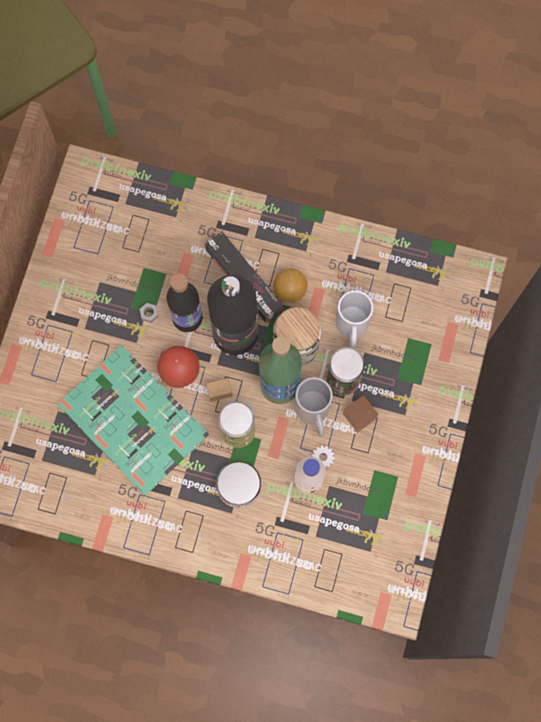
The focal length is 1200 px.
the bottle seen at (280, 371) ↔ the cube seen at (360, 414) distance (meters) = 0.2
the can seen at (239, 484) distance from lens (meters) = 2.2
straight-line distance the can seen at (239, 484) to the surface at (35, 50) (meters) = 1.3
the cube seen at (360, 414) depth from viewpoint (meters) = 2.3
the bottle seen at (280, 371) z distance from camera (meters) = 2.1
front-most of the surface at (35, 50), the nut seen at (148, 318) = nut seen at (148, 318)
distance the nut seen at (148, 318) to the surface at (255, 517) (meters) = 0.4
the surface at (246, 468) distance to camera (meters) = 2.2
